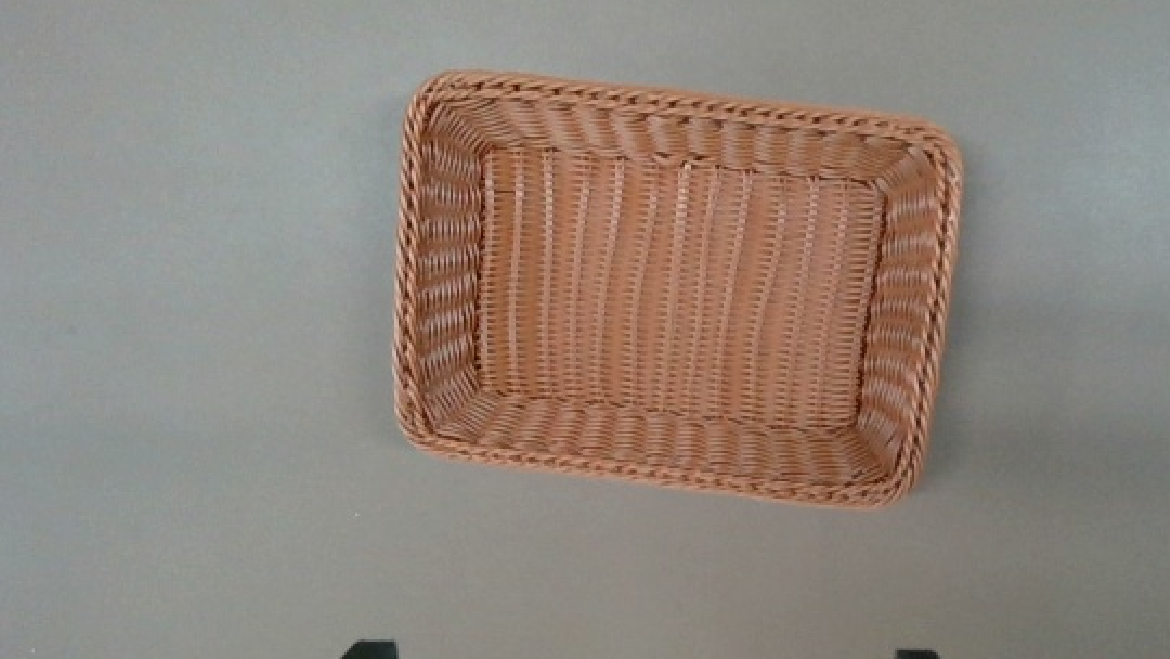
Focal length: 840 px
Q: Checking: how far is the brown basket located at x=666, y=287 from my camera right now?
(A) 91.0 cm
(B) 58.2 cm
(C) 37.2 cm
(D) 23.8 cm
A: (B) 58.2 cm
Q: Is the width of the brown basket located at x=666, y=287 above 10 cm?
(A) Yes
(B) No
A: (A) Yes
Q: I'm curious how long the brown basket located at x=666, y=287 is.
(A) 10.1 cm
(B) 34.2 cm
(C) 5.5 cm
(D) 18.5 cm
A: (B) 34.2 cm
